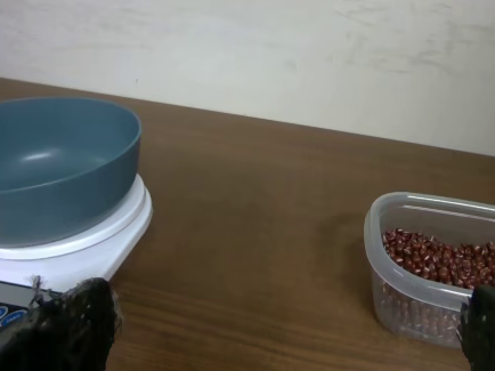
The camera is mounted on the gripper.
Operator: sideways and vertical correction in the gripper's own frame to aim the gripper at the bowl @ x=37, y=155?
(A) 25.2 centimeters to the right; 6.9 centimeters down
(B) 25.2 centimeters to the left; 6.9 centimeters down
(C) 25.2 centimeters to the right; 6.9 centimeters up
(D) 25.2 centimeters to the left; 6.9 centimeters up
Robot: (B) 25.2 centimeters to the left; 6.9 centimeters down
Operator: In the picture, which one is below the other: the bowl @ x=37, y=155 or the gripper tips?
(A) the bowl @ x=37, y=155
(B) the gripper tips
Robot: (B) the gripper tips
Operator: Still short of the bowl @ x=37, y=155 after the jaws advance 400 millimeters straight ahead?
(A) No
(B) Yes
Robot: (A) No
